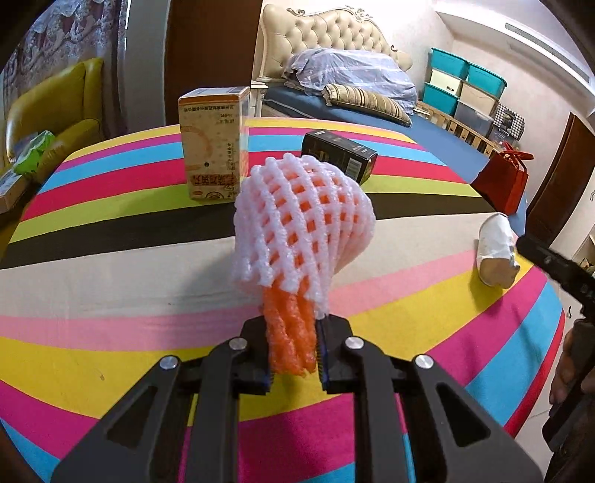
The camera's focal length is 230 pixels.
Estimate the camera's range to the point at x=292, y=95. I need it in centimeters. I'd say 134.1cm.
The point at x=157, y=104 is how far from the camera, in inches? Looks like 40.5in.
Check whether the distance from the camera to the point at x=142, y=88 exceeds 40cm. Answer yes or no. Yes
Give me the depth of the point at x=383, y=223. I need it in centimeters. Maybe 21.8cm.
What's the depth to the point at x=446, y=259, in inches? Around 7.8in.
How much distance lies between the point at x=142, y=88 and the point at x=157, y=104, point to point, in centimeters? It comes to 15.9cm.
